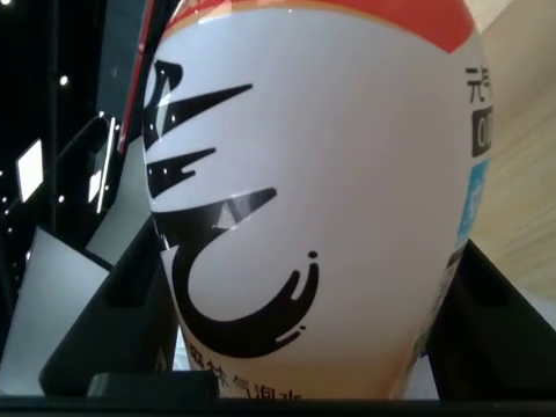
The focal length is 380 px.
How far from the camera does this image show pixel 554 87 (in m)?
0.20

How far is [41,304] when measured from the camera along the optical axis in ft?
2.17

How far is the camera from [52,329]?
69.6 cm

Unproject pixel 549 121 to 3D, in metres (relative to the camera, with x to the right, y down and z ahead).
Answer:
(0.140, -0.045, 0.197)

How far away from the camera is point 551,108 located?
0.651 feet

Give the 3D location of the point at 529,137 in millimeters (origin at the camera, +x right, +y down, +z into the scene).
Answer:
(136, -39, 206)

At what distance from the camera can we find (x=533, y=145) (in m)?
0.20

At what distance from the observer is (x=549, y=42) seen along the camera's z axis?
217mm

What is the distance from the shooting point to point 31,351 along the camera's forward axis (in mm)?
736

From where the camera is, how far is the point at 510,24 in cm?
25.7

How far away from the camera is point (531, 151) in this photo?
0.20 metres
